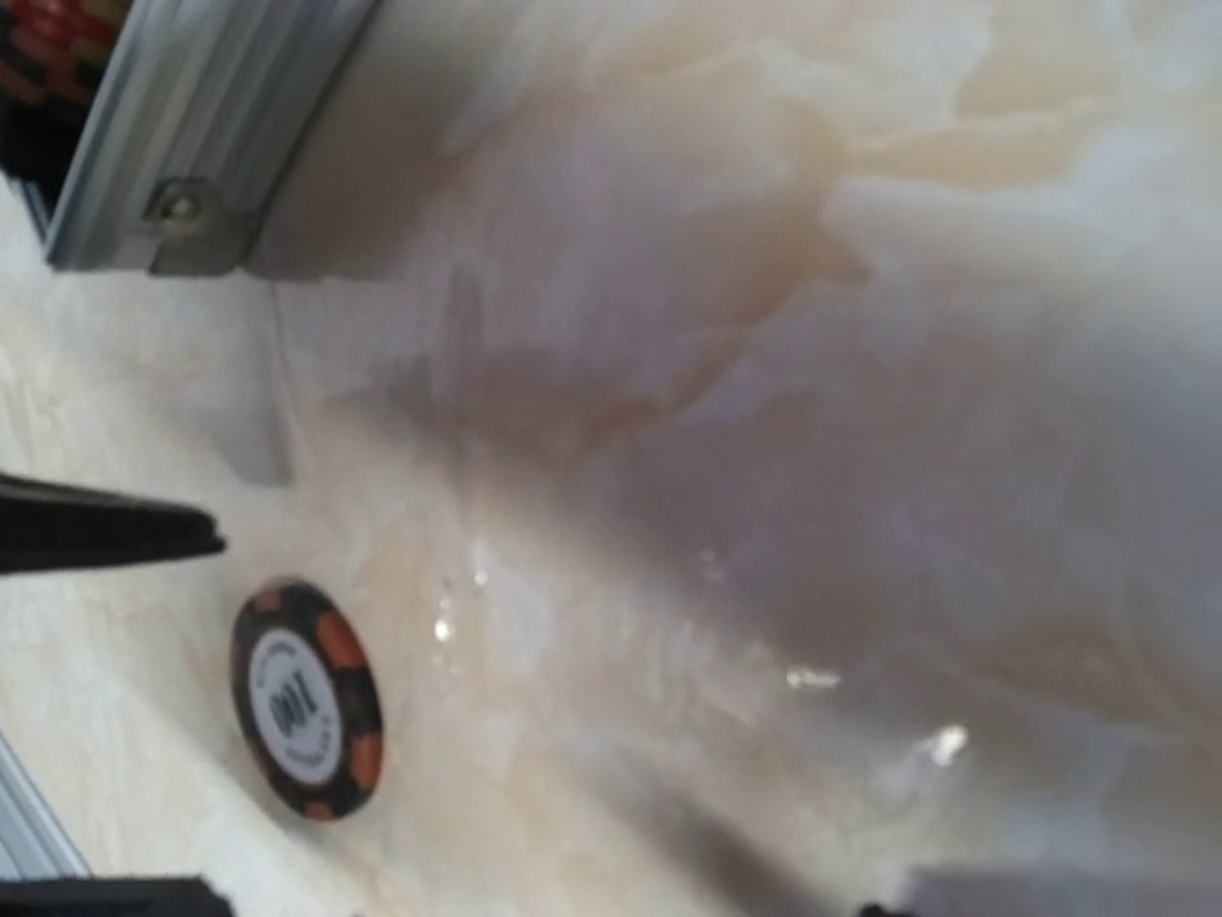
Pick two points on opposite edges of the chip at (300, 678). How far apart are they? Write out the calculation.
Actual span ~ 4.0 cm
Edge pixels: (276, 580), (336, 818)
Span in the image = sqrt((336 - 276)**2 + (818 - 580)**2) = 245 px
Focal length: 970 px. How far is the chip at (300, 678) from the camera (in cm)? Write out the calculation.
Depth = focal length * actual span / span in the image = 970 * 4.0 / 245 = 15.8 cm
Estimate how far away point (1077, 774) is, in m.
0.081
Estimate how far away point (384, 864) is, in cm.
14.8
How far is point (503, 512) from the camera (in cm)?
12.3
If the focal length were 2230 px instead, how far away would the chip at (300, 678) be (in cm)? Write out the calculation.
Depth = focal length * actual span / span in the image = 2230 * 4.0 / 245 = 36.4 cm
